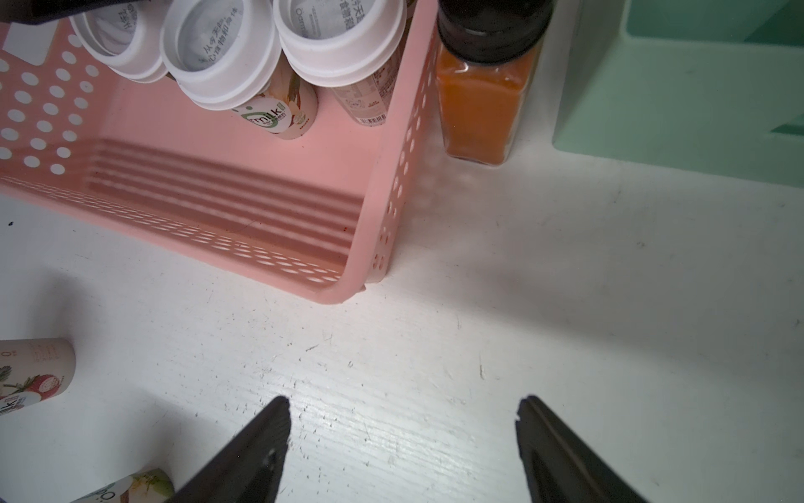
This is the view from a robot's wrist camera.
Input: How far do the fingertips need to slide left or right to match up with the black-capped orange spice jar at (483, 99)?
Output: 1.4 in to the right
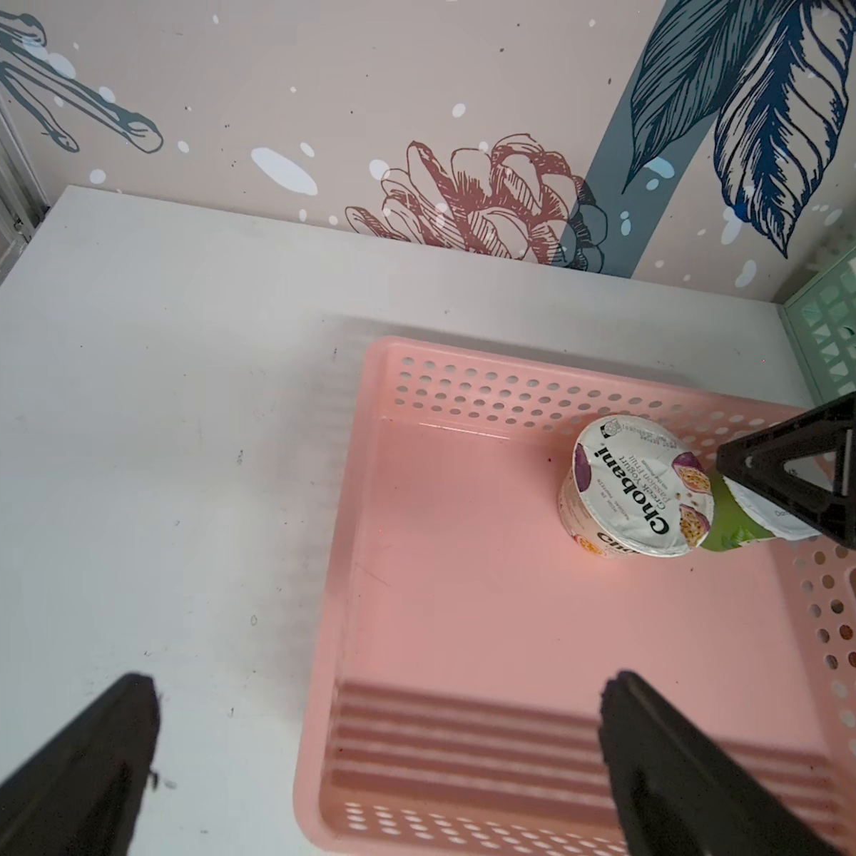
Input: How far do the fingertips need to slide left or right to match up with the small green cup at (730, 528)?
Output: 9.0 in to the right
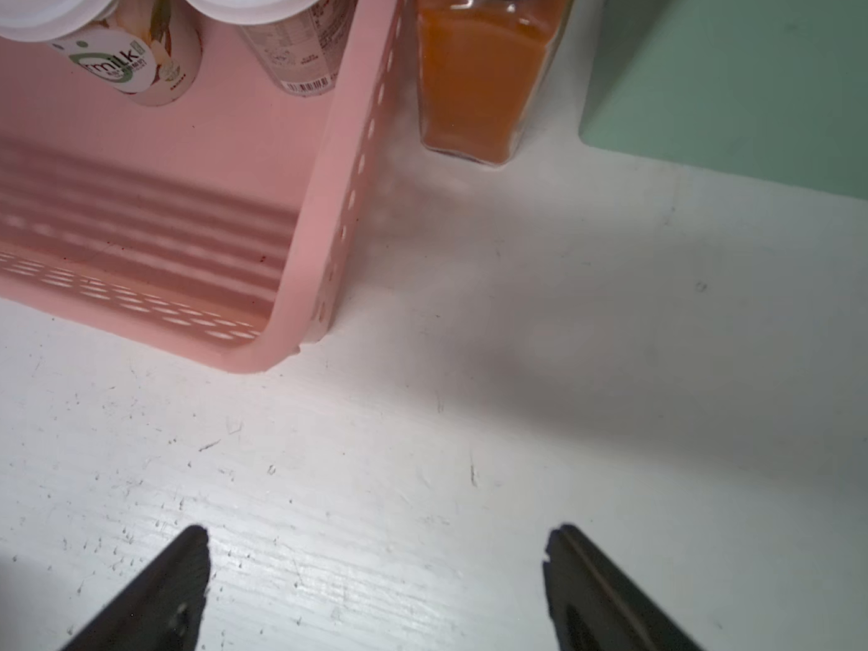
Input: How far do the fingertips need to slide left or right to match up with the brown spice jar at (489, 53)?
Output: 1.3 in to the right
